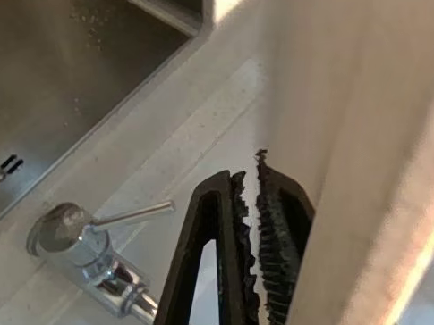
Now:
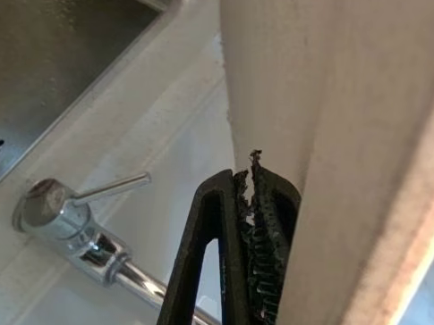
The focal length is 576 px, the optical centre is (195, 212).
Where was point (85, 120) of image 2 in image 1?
[108, 143]
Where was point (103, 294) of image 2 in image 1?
[116, 324]
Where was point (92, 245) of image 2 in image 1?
[109, 273]
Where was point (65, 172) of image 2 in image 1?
[84, 196]
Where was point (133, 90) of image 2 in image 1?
[158, 115]
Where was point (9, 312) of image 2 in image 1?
out of view
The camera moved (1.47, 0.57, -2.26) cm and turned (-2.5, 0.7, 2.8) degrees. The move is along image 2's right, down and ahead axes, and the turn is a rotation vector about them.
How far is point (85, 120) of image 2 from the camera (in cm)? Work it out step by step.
In image 1: (108, 143)
Lens distortion: small
With the camera's turn undone = (108, 143) rotated by (2.5, -0.7, -2.8) degrees = (96, 122)
Parallax in x = 96 − 85 = 11 px
Pixels from centre = 96 − 195 = -99 px
Depth = (focal length × move right − pixels from centre × move ahead) / parallax = (576 × 1.47 − (-99) × (-2.26)) / 11 = (846.72 − 223.74) / 11 = 622.98 / 11 = 56.6 cm
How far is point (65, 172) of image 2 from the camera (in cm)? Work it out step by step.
In image 1: (84, 196)
Lens distortion: small
With the camera's turn undone = (84, 196) rotated by (2.5, -0.7, -2.8) degrees = (75, 176)
Parallax in x = 75 − 65 = 10 px
Pixels from centre = 75 − 195 = -120 px
Depth = (focal length × move right − pixels from centre × move ahead) / parallax = (576 × 1.47 − (-120) × (-2.26)) / 10 = (846.72 − 271.2) / 10 = 575.52 / 10 = 57.6 cm
